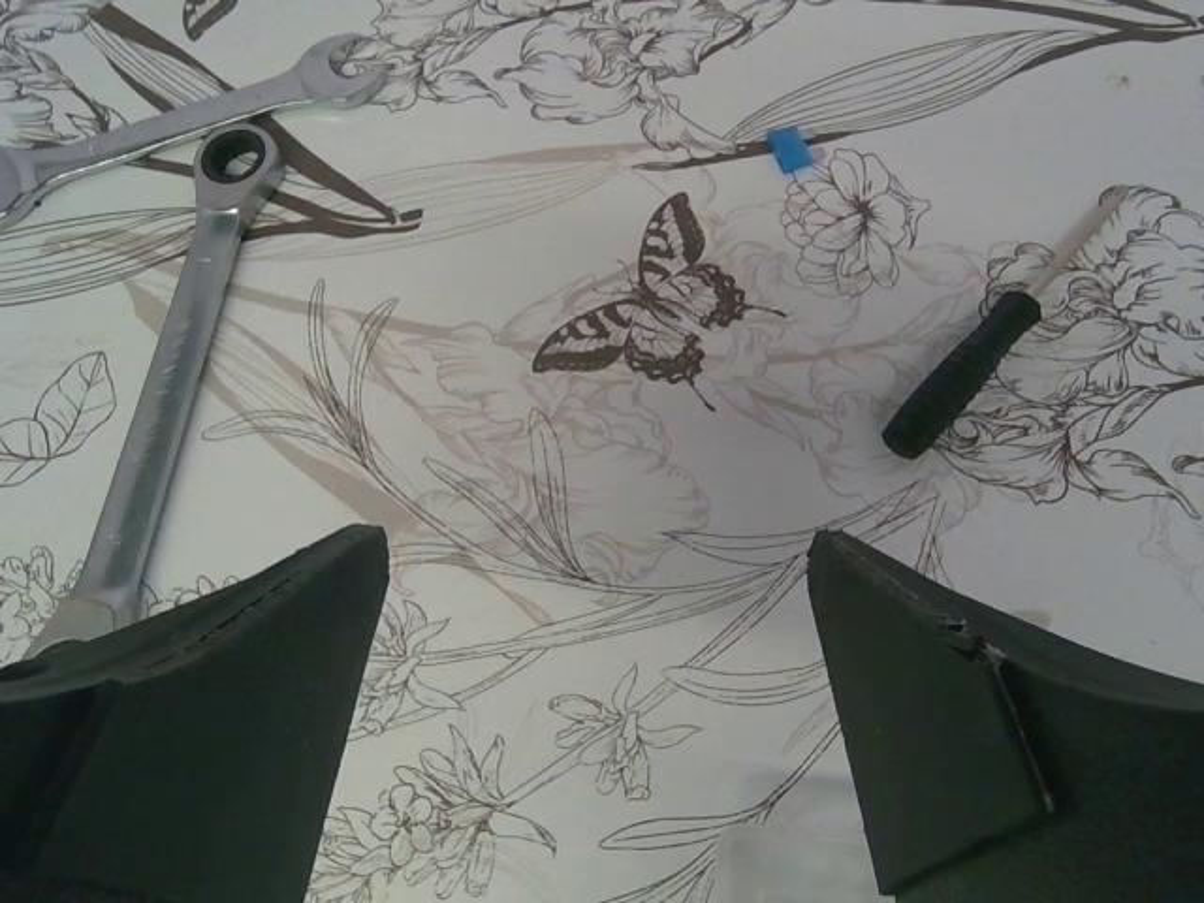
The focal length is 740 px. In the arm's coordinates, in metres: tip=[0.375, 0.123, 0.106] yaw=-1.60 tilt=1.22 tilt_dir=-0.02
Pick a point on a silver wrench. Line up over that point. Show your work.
Silver wrench: pixel (31, 174)
Where the gripper would land: (600, 611)
Gap right in the picture ≈ -0.229 m
Gap up in the picture ≈ 0.173 m
Picture right, in the arm's axes = (cos(yaw), sin(yaw)) = (cos(-1.60), sin(-1.60)) = (-0.029, -1.000)
Picture up, in the arm's axes = (-sin(yaw), cos(yaw)) = (1.000, -0.029)
Move = gap right × picture right + gap up × picture up = -0.229 × (-0.029, -1.000) + 0.173 × (1.000, -0.029) = (0.180, 0.224) m
Goal = tip + move = (0.375, 0.123) + (0.180, 0.224) = (0.555, 0.347) m
Length of the move = √(0.180² + 0.224²) = 0.287 m
Lined up already (within 0.02 m)? 0.287 ≥ 0.02, so no
